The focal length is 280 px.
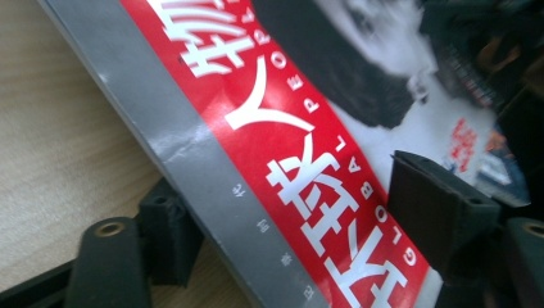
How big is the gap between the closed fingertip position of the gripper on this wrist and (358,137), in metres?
0.036

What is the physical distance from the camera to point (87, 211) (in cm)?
10.0

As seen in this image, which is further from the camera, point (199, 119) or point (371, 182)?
point (371, 182)

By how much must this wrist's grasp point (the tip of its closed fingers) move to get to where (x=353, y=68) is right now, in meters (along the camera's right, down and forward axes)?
(0.031, -0.050, 0.026)

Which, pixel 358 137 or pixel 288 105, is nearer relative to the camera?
pixel 288 105

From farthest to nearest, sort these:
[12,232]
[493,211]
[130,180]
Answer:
[130,180], [12,232], [493,211]

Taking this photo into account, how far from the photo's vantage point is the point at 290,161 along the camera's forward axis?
8.9 cm

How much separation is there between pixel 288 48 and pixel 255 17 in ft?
0.050

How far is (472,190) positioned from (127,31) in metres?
0.096

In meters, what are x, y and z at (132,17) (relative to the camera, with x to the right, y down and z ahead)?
(-0.035, -0.035, 0.070)

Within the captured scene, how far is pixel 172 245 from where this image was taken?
66mm

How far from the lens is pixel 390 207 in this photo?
0.321ft

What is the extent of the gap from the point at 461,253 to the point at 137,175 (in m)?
0.113

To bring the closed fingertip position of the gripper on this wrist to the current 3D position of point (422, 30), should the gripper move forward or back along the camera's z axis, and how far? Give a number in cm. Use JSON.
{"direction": "forward", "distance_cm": 10.0}

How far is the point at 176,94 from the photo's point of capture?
0.070 metres

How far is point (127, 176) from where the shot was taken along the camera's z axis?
111mm

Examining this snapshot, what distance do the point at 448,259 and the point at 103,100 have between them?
135 mm

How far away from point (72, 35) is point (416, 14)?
230 mm

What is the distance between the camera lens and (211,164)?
0.229 feet

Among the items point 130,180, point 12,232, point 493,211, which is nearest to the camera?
point 493,211

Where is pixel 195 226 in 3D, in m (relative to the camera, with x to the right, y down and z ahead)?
(-0.021, 0.020, 0.077)

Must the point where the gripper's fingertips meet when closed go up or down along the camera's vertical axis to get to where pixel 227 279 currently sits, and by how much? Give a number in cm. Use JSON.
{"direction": "down", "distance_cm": 4.6}

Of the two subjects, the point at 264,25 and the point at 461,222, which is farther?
the point at 264,25

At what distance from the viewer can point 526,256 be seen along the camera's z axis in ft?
0.177

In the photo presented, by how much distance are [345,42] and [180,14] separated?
91 millimetres

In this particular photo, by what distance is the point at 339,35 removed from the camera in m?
0.139

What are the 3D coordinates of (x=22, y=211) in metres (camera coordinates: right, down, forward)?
(-0.081, 0.018, 0.090)
